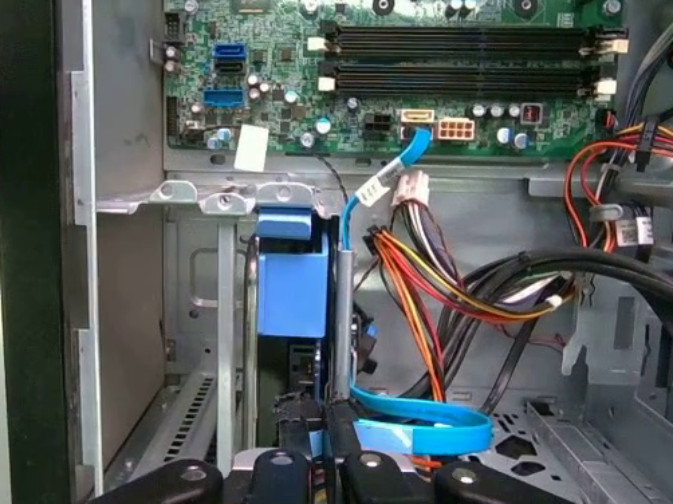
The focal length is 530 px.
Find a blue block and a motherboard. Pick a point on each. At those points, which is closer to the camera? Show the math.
Blue block: at (292, 280), depth ≈ 16.6 cm
Motherboard: at (341, 23), depth ≈ 29.0 cm
Compare the depths: 16.6 < 29.0
Closer to the camera: blue block
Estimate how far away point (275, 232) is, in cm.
16.0
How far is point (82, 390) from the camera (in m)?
0.17
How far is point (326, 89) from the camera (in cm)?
27.4
